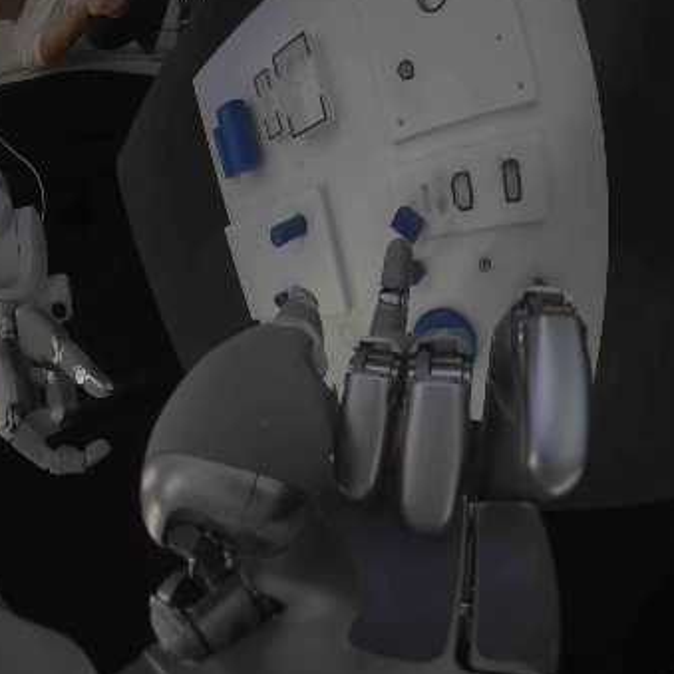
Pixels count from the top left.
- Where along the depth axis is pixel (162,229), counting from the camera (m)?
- 0.414 m
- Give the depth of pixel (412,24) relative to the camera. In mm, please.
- 137 mm
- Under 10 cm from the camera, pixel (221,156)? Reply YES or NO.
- NO
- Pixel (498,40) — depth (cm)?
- 11.7 cm
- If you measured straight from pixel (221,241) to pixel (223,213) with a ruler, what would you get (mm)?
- 35 mm
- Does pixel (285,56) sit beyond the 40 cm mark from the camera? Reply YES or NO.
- NO
